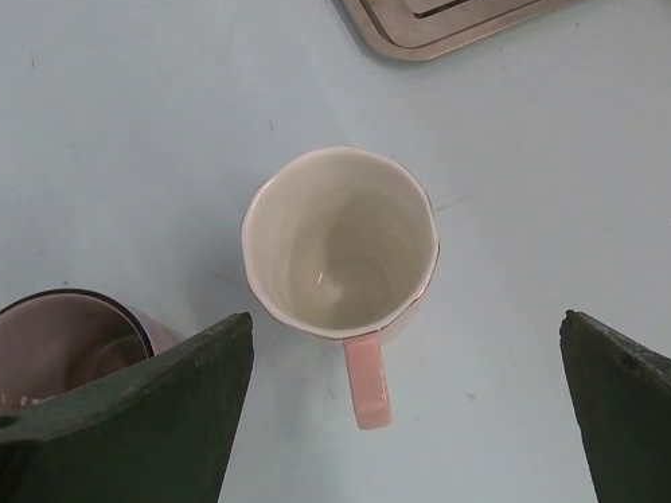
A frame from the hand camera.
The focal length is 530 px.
Considering only the image's vertical axis, the way the pink mug at (x=339, y=244) lies from the dark cup at (x=59, y=340) is up.
The horizontal direction the pink mug at (x=339, y=244) must move in the image to reach the dark cup at (x=59, y=340) is left.
